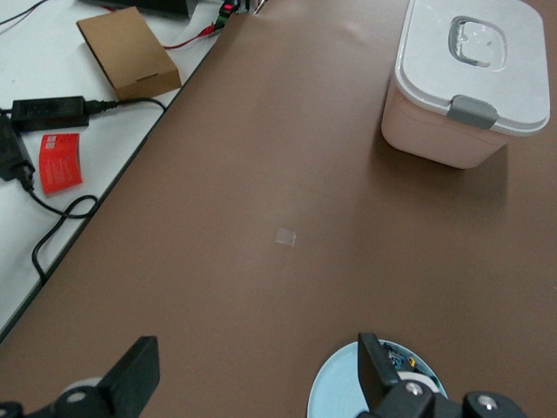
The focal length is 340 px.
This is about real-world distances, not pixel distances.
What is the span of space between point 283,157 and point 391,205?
202 mm

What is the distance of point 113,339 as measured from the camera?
434 mm

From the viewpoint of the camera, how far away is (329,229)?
0.535 metres

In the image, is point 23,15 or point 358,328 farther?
point 23,15

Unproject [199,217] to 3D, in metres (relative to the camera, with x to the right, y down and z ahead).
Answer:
(-0.127, 0.007, 0.525)

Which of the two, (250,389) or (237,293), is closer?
(250,389)

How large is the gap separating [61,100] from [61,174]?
14.2 centimetres

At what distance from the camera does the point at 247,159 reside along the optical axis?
1.912 feet

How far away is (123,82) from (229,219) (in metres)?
0.305

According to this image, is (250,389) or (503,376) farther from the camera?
(503,376)

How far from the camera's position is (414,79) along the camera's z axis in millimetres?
482

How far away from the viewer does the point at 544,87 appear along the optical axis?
0.503m

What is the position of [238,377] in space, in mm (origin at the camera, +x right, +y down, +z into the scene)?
(-54, 210, 428)

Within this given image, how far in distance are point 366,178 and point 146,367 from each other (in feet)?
1.669

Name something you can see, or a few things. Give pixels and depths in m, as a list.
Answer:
- cardboard box (128,51): 0.604 m
- light blue plate (335,396): 0.425 m

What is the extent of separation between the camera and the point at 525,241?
0.558 meters

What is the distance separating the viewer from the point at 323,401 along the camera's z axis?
1.382ft

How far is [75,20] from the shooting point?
70.3cm
